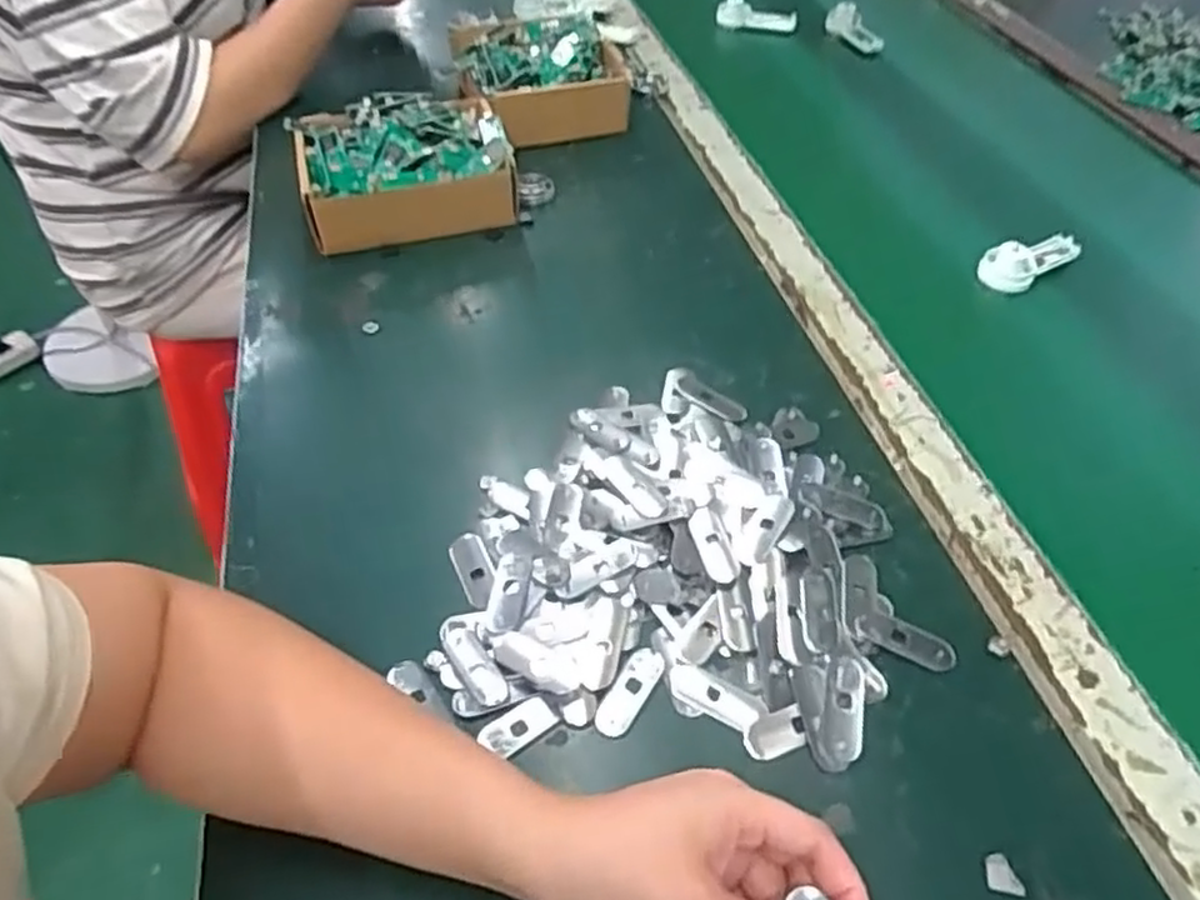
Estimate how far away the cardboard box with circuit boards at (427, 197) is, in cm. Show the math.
Opposite edges: (298, 189), (513, 158)
True size ≈ 18.4 cm
Apparent size = √((513 − 298)² + (189 − 158)²) = 217 px
Focal length ≈ 830 px
Distance = focal length × true size ÷ apparent size = 830 × 18.4 ÷ 217 = 70.4 cm
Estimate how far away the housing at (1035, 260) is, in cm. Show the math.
Opposite edges: (976, 268), (1080, 255)
True size ≈ 8.4 cm
Apparent size = √((1080 − 976)² + (268 − 255)²) = 105 px
Distance = focal length × true size ÷ apparent size = 830 × 8.4 ÷ 105 = 66.4 cm
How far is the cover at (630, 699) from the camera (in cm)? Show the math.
Opposite edges: (656, 651), (603, 736)
True size ≈ 5.0 cm
Apparent size = √((656 − 603)² + (736 − 651)²) = 100 px
Distance = focal length × true size ÷ apparent size = 830 × 5.0 ÷ 100 = 41.5 cm
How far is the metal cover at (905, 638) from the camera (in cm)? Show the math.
Opposite edges: (854, 620), (956, 665)
True size ≈ 5.9 cm
Apparent size = √((956 − 854)² + (665 − 620)²) = 111 px
Distance = focal length × true size ÷ apparent size = 830 × 5.9 ÷ 111 = 44.1 cm
